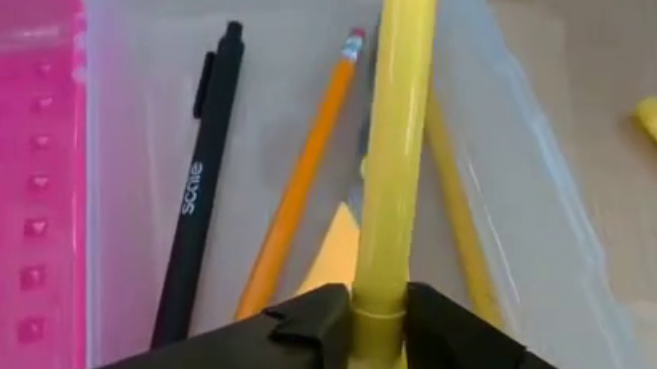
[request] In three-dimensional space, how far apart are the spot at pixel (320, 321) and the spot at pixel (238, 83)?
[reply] ~5.2 inches
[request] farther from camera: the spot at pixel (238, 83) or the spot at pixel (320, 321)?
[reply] The farther one is the spot at pixel (238, 83).
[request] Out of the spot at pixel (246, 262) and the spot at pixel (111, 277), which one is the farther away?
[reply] The spot at pixel (246, 262) is deeper.
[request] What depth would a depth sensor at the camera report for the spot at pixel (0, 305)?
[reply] About 6.0 inches from the camera.
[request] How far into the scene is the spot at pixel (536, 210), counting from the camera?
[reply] Roughly 6.2 inches from the viewpoint.
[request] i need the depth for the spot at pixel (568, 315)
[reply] Approximately 5.8 inches.
